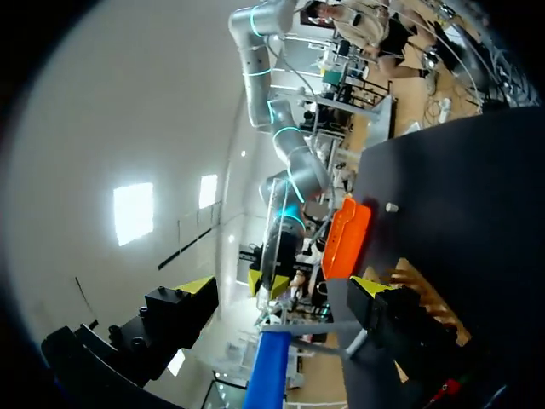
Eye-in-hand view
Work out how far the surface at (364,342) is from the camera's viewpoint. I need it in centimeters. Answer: 34.4 cm
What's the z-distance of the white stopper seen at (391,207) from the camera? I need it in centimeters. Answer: 38.3 cm
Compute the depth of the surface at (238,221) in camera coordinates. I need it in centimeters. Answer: 535.3 cm
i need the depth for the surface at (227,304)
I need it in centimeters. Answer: 548.3 cm
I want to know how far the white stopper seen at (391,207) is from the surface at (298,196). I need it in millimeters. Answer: 239 mm
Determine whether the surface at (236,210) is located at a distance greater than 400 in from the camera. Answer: No
